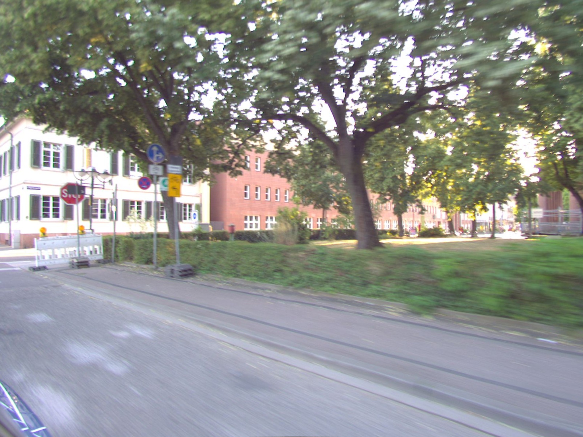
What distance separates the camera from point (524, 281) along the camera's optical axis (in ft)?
16.1

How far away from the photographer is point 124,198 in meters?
28.1

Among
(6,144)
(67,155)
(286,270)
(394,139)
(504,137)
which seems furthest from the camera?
(6,144)

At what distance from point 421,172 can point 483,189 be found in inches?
239

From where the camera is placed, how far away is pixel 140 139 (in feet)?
40.3

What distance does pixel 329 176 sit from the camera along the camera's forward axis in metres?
23.7

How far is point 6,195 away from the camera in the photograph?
27.1 metres

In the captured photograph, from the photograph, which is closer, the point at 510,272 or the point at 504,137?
the point at 510,272

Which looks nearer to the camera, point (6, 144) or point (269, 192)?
point (6, 144)

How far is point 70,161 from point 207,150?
14406 millimetres

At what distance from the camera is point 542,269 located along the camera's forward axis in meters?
4.58

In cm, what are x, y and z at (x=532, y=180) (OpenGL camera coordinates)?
(2198, 340, -3278)

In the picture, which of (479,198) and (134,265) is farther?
(479,198)

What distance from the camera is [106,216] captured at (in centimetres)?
2718

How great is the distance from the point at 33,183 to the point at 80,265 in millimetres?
15123

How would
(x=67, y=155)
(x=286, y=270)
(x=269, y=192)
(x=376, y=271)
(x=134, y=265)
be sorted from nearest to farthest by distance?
(x=376, y=271) < (x=286, y=270) < (x=134, y=265) < (x=67, y=155) < (x=269, y=192)

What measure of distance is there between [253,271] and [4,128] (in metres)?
26.7

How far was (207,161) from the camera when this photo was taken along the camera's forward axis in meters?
15.3

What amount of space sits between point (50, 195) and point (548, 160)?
1397 inches

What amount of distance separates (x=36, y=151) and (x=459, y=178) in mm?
30958

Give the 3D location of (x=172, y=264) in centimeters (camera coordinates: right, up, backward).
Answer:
(-363, -136, -1116)

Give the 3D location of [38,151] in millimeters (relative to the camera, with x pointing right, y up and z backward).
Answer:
(-16509, 4256, -23981)

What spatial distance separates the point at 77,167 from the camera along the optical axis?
2569 centimetres
